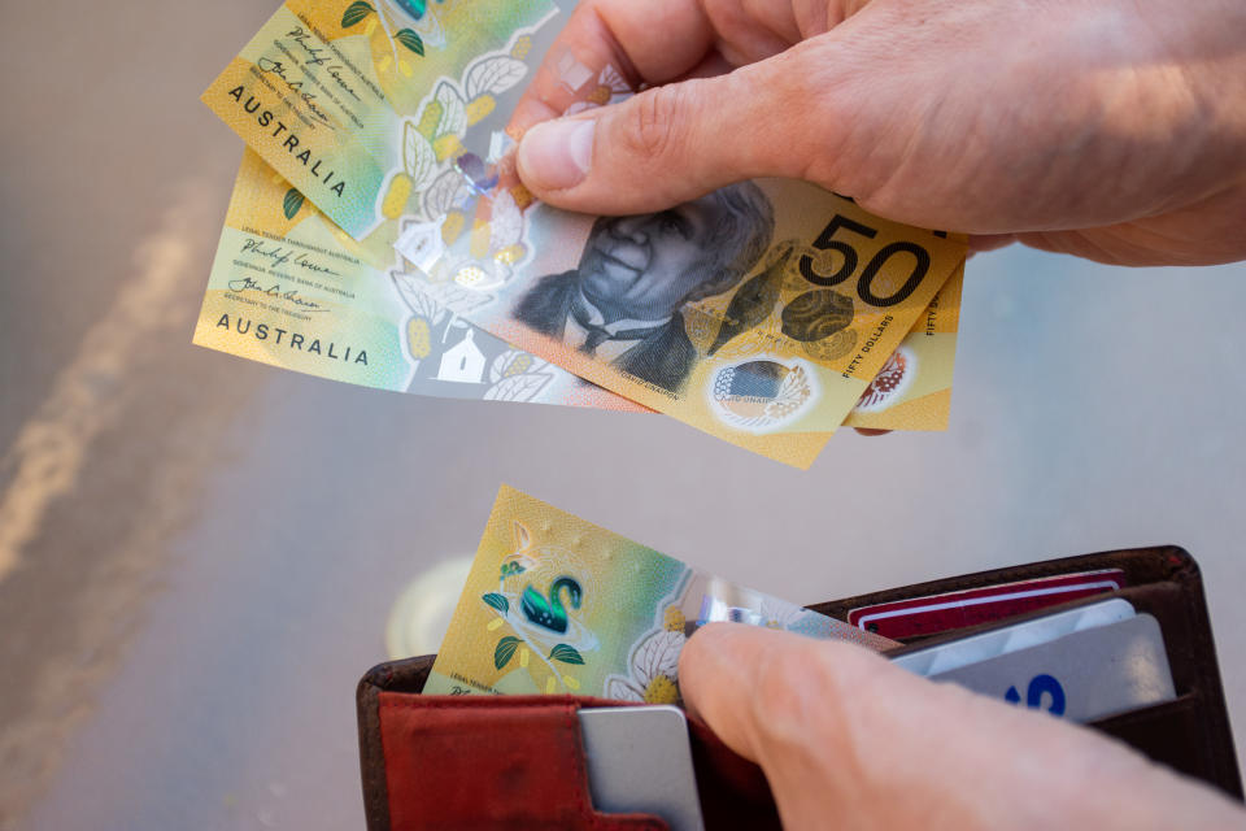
Input: How far away does the australian fifty dollar note @ [392, 316] sit from the point where this was shot (cm)? A rough figure will do. Tell me briefly.
Output: Somewhere near 26 cm.
Input: Which sits further from the lens, the spot at [43, 482] or the credit card @ [980, 603]? Tell me briefly.
Output: That would be the spot at [43, 482].
Input: Would you say the spot at [435, 334] is behind the spot at [26, 31], depth-wise, from the camera's view?
Output: No
Input: Tell me how far into the scene the spot at [910, 340] sits, measured from the camera. Measure in cm. A rough figure will do. Tell me briefly.
Output: The spot at [910, 340] sits about 26 cm away.
